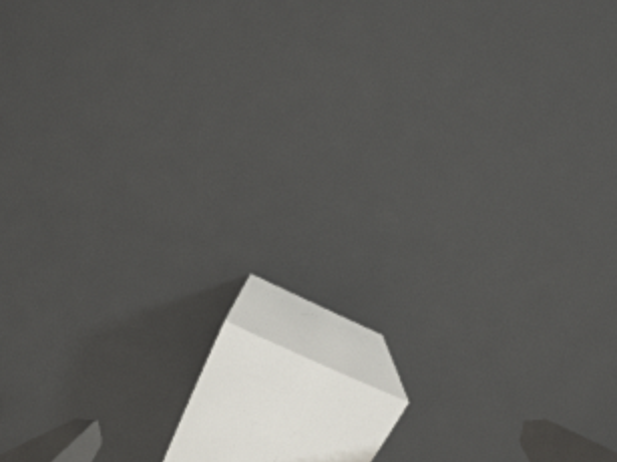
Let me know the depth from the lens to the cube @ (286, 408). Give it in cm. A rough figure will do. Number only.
11

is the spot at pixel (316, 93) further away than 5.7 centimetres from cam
yes

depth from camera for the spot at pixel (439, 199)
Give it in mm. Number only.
145

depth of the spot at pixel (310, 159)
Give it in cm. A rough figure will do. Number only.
14

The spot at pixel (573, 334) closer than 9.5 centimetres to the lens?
no

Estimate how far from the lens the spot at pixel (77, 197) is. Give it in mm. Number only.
146

